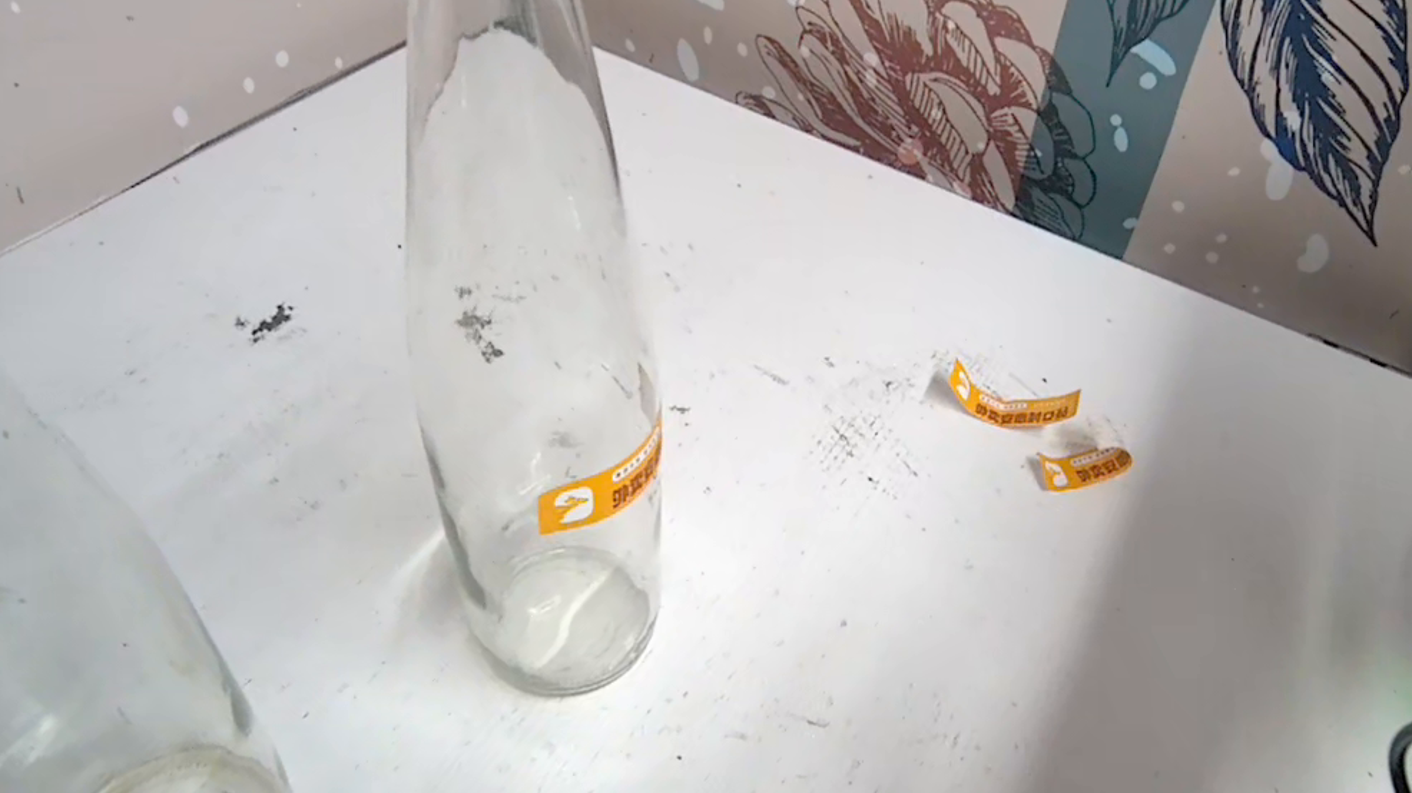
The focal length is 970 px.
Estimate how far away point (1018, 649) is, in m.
0.42
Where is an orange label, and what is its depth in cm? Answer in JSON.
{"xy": [596, 497], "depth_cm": 30.0}
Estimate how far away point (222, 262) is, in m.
0.51
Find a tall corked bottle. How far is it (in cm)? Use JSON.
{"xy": [530, 341], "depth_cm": 26.2}
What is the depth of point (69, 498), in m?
0.20
